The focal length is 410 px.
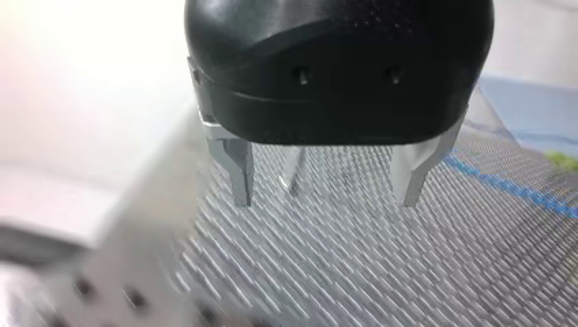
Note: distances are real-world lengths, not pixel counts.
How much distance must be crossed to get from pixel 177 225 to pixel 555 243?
0.433 meters

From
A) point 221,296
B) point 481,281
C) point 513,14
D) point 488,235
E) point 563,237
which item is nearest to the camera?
point 221,296

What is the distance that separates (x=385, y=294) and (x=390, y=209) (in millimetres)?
145

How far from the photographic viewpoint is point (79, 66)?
1168mm

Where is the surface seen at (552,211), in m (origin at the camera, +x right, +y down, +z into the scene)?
(0.362, 0.050, 0.580)

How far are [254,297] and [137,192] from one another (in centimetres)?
13.7

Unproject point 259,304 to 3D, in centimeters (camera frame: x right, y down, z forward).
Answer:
(-2.2, 8.3, 26.8)

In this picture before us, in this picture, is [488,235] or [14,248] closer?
[14,248]

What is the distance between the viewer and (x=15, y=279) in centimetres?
23.9

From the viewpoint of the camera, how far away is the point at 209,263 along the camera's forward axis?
28.8cm

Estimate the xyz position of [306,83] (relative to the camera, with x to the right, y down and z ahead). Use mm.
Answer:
(2, -18, 82)

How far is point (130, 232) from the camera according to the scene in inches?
11.51

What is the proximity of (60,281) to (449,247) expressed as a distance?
0.332 meters

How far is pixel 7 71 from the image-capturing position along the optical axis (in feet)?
3.818

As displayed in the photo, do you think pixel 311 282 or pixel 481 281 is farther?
pixel 481 281

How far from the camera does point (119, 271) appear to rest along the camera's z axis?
258 millimetres

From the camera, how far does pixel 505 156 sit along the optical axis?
0.774 meters

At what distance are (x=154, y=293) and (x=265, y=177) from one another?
0.193 m

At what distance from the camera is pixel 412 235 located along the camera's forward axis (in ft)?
1.332

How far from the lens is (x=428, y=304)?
31.8cm

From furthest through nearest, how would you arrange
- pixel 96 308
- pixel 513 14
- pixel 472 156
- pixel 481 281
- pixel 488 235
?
pixel 513 14 > pixel 472 156 > pixel 488 235 > pixel 481 281 > pixel 96 308

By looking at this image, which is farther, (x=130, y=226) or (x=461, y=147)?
(x=461, y=147)

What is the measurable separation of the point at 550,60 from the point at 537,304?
143.6 centimetres
